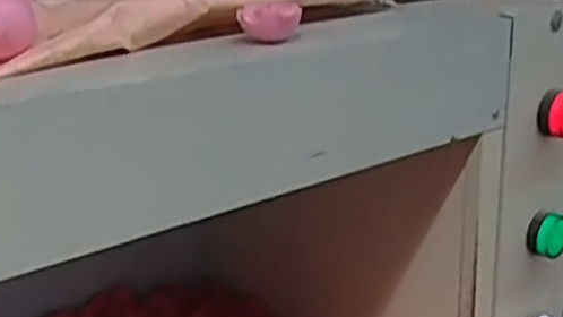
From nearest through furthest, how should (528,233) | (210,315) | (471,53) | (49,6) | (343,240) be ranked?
(49,6), (471,53), (528,233), (343,240), (210,315)

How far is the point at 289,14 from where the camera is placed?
34.9 centimetres

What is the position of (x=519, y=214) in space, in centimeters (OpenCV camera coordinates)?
(14.6, 3.4, 49.2)

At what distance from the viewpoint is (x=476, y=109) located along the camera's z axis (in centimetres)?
43.6

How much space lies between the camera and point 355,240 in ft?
1.816

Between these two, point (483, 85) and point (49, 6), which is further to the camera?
point (483, 85)

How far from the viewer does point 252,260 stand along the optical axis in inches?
24.07

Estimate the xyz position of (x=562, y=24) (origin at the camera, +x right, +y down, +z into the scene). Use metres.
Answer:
(0.154, -0.073, 0.440)

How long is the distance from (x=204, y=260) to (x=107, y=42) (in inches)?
12.47

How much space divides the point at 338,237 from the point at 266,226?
5.8cm

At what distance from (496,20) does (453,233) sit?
0.452 feet

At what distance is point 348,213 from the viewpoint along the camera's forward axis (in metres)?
0.541

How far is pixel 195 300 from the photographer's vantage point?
0.630m

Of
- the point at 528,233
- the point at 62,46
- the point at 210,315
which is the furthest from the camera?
the point at 210,315

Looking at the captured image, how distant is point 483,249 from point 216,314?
242 mm

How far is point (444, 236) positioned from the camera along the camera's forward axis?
0.499 metres

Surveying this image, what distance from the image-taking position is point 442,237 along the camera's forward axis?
0.500 metres

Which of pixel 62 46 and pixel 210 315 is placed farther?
pixel 210 315

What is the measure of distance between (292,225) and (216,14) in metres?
0.237

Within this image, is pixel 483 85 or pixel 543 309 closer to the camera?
pixel 483 85

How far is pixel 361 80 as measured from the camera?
1.415ft

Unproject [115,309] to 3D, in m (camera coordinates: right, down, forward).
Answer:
(-0.124, 0.113, 0.612)
